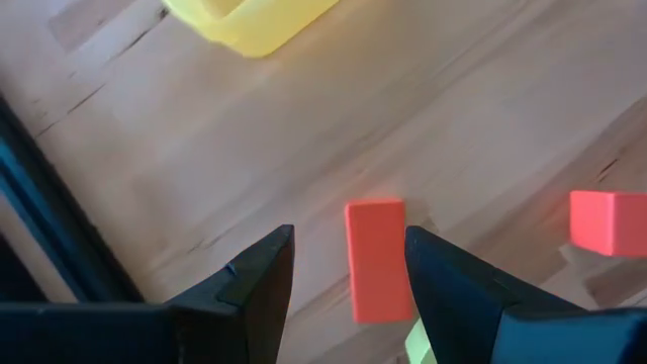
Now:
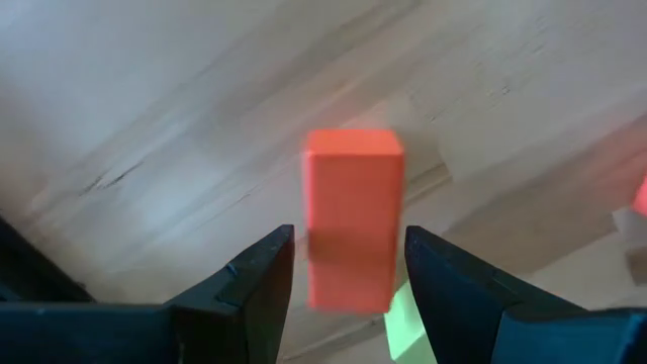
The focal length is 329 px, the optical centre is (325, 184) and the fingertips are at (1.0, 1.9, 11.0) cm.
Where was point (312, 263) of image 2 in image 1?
[354, 288]
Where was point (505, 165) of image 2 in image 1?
[472, 217]
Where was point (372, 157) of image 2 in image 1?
[385, 203]
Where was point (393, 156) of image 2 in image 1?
[397, 202]
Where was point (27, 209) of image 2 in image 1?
[148, 267]
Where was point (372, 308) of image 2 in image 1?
[398, 319]
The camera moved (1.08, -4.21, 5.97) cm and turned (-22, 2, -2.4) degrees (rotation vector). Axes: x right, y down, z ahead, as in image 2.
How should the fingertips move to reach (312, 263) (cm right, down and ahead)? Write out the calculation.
Match in image 1: (354, 288)
Lens distortion: small
With the camera's turn undone = (354, 288) rotated by (22, -2, 2.4) degrees = (340, 159)
Parallax in y = 159 - 263 = -104 px
Pixels from centre = 159 - 184 = -25 px
Depth = (focal length · move down - pixels from centre · move ahead) / parallax = (329 · (-4.21) - (-25) · 5.97) / (-104) = (-1385.09 - (-149.25)) / (-104) = -1235.84 / (-104) = 11.9 cm
Right of the camera = (x - centre x) · depth / focal length = (312 - 325) · 11.9 / 329 = -0.5 cm
Down from the camera = (y - centre y) · depth / focal length = (263 - 184) · 11.9 / 329 = 2.9 cm
Offset = (right, down, depth) - fingertips = (-0.5, 2.9, 11.9) - (1.0, 1.9, 11.0) = (-1.5, 1.0, 0.9) cm
Between the fingers? maybe
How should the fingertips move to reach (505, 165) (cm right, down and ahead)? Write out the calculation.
Match in image 1: (472, 217)
Lens distortion: small
With the camera's turn undone = (472, 217) rotated by (22, -2, 2.4) degrees = (464, 95)
Parallax in y = 95 - 165 = -70 px
Pixels from centre = 95 - 184 = -89 px
Depth = (focal length · move down - pixels from centre · move ahead) / parallax = (329 · (-4.21) - (-89) · 5.97) / (-70) = (-1385.09 - (-531.33)) / (-70) = -853.76 / (-70) = 12.2 cm
Right of the camera = (x - centre x) · depth / focal length = (505 - 325) · 12.2 / 329 = 6.7 cm
Down from the camera = (y - centre y) · depth / focal length = (165 - 184) · 12.2 / 329 = -0.7 cm
Offset = (right, down, depth) - fingertips = (6.7, -0.7, 12.2) - (1.0, 1.9, 11.0) = (5.7, -2.6, 1.2) cm
Between the fingers? no
